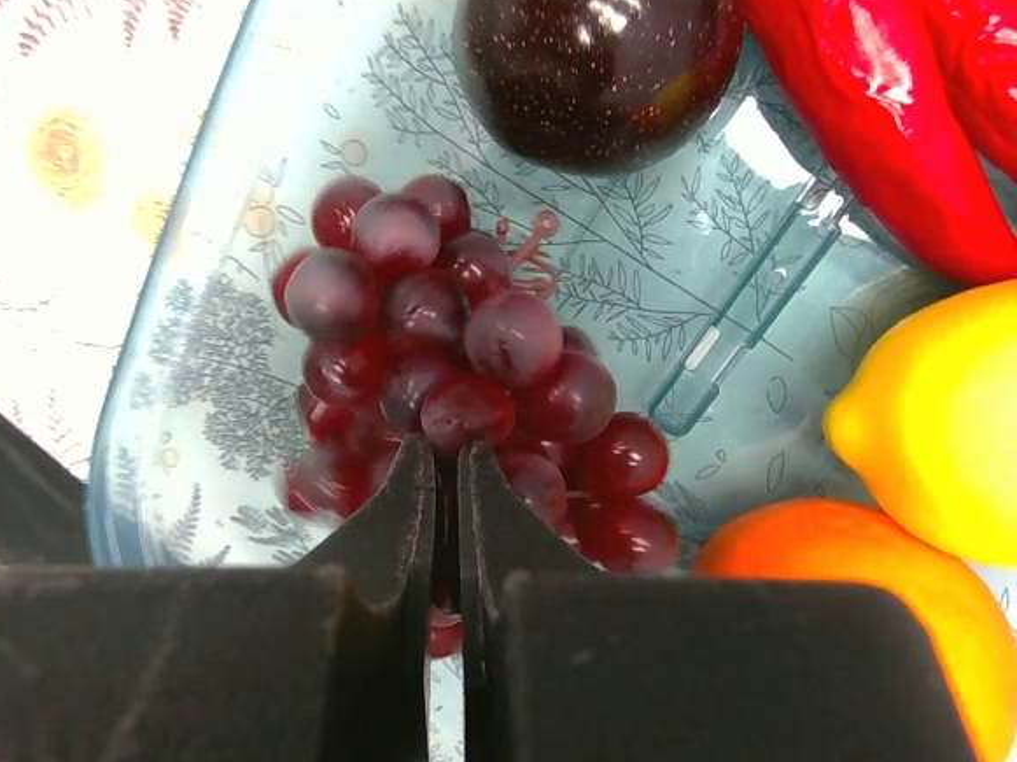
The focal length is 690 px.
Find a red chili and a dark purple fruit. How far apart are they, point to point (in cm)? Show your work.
Red chili: pixel (832, 4), depth: about 14.2 cm
Dark purple fruit: pixel (599, 41), depth: about 13.7 cm
Gap across the image: about 5.1 cm
Depth gap = 14.2 - 13.7 = 0.5 cm
Total distance = sqrt(gap across the image^2 + depth gap^2) = sqrt(5.1^2 + 0.5^2) = 5.1 cm
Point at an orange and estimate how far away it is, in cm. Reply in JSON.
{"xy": [804, 538], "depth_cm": 16.9}
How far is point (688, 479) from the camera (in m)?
0.215
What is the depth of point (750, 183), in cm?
19.0
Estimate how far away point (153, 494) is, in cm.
27.3
